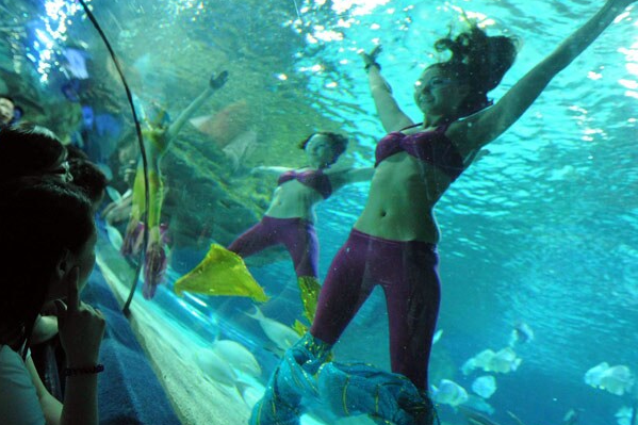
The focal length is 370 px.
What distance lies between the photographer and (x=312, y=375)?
2181 millimetres

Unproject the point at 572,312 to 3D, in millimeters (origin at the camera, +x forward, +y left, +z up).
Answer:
(6659, -4443, -1754)

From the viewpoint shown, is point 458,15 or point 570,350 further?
point 570,350

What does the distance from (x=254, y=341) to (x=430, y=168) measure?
2363 millimetres

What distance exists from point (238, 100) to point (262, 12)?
887mm

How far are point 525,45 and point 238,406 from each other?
3312mm

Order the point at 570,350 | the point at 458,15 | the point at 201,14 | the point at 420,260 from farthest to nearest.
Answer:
the point at 570,350 → the point at 201,14 → the point at 458,15 → the point at 420,260

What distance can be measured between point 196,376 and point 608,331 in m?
7.49

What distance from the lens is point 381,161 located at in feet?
7.67

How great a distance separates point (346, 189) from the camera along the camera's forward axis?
10.5ft

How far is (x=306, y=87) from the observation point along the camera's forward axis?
11.2ft

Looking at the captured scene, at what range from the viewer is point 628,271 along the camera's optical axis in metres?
3.45

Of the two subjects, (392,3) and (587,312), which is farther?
(587,312)

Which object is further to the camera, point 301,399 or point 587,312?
point 587,312

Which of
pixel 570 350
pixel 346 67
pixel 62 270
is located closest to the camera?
pixel 62 270

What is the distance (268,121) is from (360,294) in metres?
2.10

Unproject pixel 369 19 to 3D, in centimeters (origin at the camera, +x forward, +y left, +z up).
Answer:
(278, -37, 144)

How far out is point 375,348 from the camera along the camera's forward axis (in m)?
2.31

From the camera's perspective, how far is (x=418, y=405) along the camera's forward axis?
6.22 ft

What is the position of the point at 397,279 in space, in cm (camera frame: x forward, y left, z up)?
(204, -43, -36)

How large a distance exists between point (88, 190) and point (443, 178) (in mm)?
2111

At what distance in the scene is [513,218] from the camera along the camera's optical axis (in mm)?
4472

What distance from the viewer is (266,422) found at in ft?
7.65
